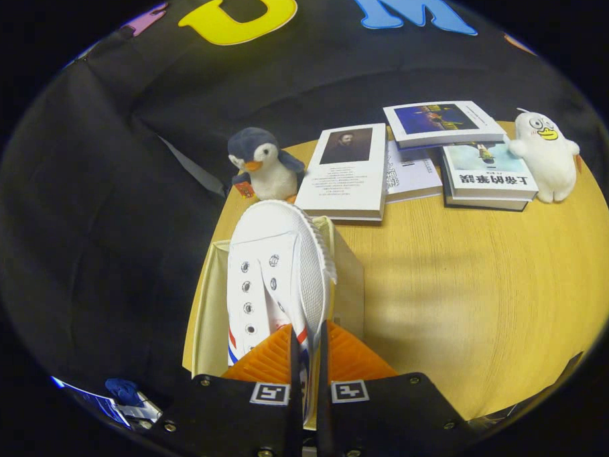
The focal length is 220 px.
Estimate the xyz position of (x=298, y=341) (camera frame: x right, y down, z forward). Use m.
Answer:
(-0.004, 0.077, 0.115)

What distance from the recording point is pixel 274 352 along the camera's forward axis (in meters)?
0.099

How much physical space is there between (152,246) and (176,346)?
1.820 ft

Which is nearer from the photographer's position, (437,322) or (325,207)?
(437,322)

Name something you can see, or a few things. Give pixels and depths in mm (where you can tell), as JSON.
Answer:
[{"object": "white shoe", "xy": [277, 271], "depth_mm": 142}, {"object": "open storage box", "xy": [346, 285]}]

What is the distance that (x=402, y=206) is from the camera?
0.396m

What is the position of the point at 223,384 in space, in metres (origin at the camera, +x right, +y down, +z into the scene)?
(-0.033, 0.069, 0.060)

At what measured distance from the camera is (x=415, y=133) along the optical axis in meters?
0.352

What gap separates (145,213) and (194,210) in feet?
0.806

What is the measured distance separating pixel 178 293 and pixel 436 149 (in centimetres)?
110.1

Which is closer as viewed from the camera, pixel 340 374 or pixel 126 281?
pixel 340 374

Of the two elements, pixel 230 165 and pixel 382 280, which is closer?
pixel 382 280

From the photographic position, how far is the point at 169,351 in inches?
28.68

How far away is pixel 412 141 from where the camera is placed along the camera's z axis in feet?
1.151

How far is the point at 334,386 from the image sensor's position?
0.202 feet

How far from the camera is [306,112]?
2.072 ft

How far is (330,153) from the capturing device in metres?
0.476

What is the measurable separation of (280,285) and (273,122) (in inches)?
28.73
